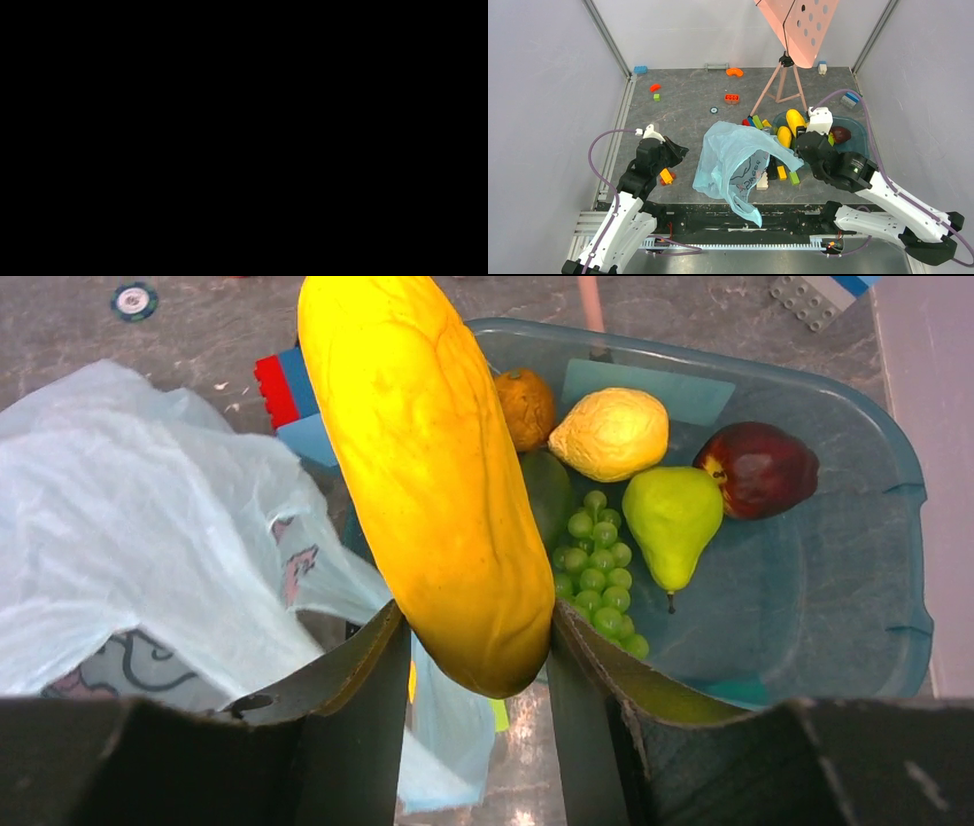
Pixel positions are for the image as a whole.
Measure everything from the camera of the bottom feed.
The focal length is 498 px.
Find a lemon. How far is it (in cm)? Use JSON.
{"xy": [609, 431], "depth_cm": 35.1}
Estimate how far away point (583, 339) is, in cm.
35.7
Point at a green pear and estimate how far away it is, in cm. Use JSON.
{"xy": [670, 515], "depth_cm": 33.3}
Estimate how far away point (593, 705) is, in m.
0.088
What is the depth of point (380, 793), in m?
0.101
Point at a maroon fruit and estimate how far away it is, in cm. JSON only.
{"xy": [755, 467], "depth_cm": 34.4}
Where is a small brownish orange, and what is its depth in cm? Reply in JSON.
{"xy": [526, 405], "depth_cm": 36.6}
